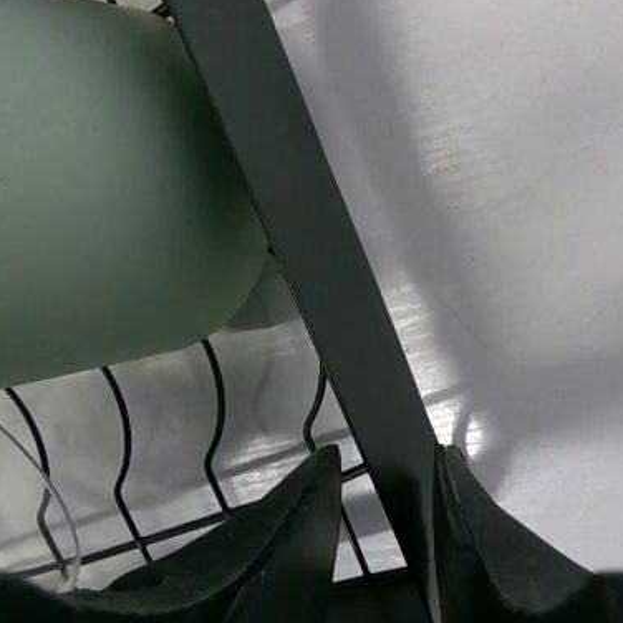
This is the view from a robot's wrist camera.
How much space is there between your fingertips and the green tumbler @ [60, 222]? Round it. Use a full sentence.
Answer: Measured from the fingertips, the green tumbler @ [60, 222] is 8 cm away.
